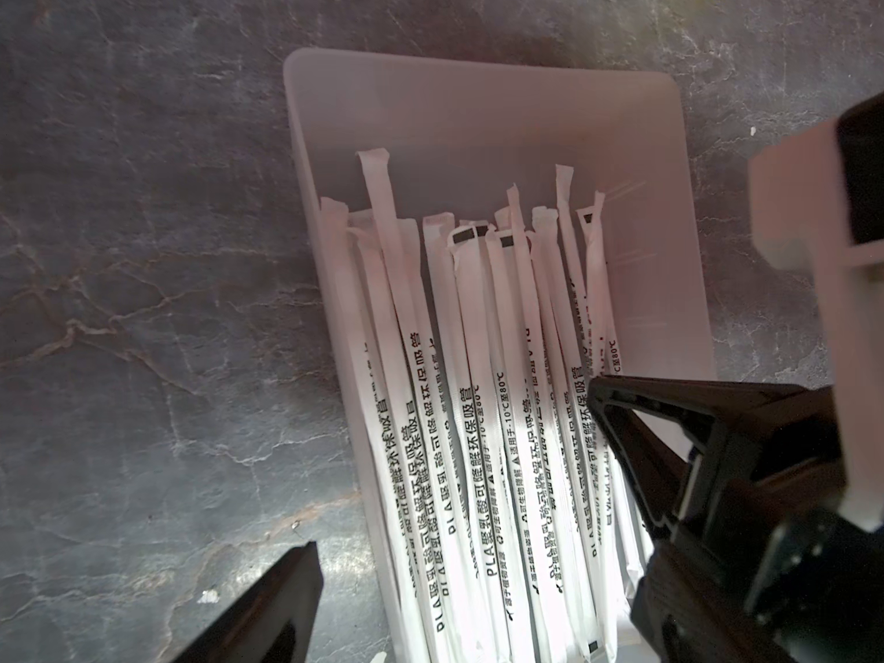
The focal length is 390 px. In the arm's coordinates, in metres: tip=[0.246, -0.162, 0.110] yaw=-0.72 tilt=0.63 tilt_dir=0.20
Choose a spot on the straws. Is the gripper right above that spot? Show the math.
Straws: pixel (471, 418)
Spot straight below the gripper: (403, 467)
Error right in the image ~ 0.036 m
Error up in the image ~ 0.017 m
Image right, in the arm's axes = (cos(yaw), sin(yaw)) = (cos(-0.72), sin(-0.72)) = (0.752, -0.659)
Image up, in the arm's axes = (-sin(yaw), cos(yaw)) = (0.659, 0.752)
Move = error right * image right + error up * image up = 0.036 * (0.752, -0.659) + 0.017 * (0.659, 0.752) = (0.038, -0.011) m
Goal = tip + move = (0.246, -0.162) + (0.038, -0.011) = (0.284, -0.173) m
Length of the move = sqrt(0.038**2 + (-0.011)**2) = 0.040 m
Lined up (within 0.02 m)? 0.040 >= 0.02, so no
